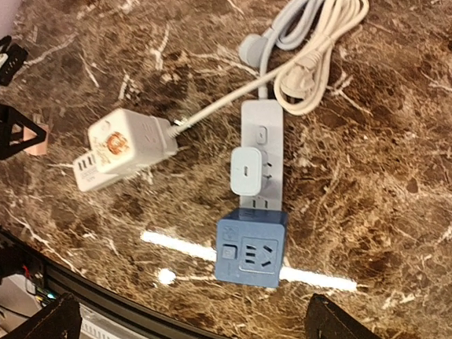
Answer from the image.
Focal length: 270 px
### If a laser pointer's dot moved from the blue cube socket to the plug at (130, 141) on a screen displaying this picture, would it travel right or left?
Left.

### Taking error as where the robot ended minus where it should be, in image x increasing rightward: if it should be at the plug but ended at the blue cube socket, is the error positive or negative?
Positive.

